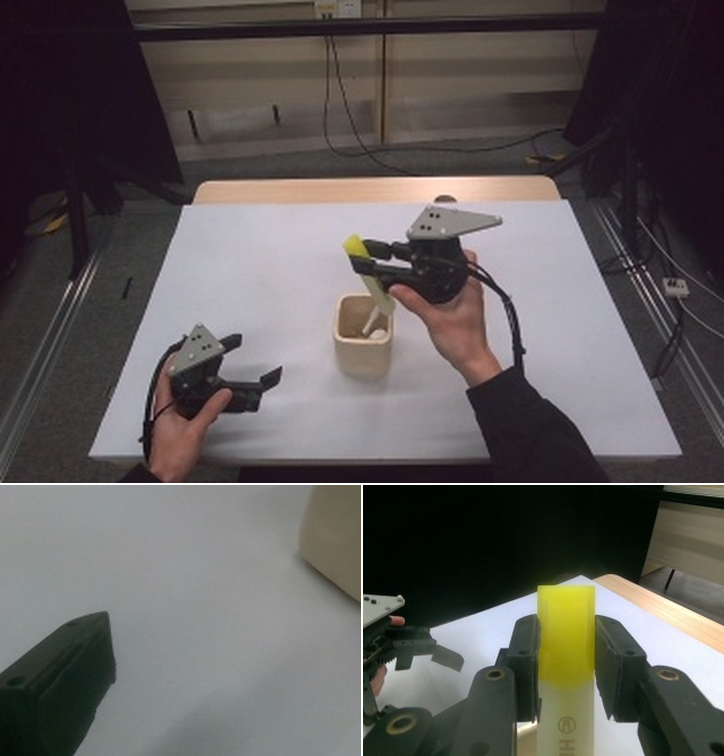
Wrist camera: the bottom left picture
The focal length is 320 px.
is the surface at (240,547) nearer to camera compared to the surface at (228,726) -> no
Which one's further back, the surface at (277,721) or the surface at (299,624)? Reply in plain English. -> Looks like the surface at (299,624).
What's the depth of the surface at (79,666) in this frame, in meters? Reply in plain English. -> 0.076 m.
